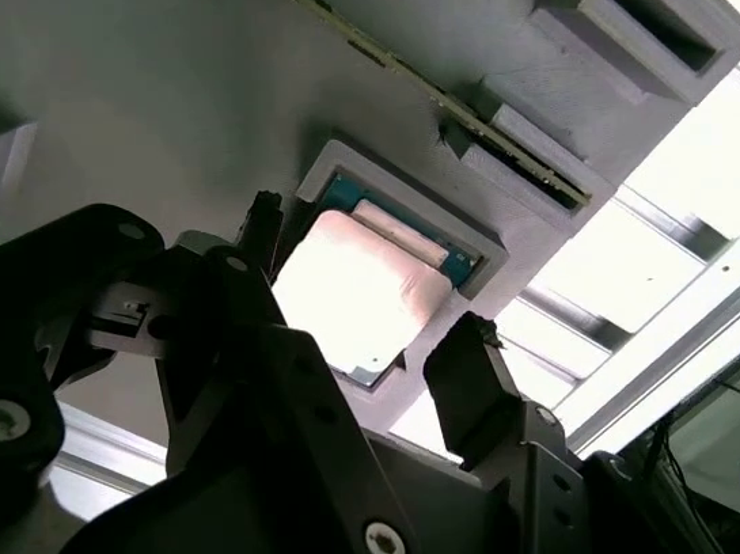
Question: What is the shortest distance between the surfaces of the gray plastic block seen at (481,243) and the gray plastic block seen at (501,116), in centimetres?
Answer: 1.3 cm

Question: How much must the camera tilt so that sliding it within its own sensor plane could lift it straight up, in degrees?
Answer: 61 deg

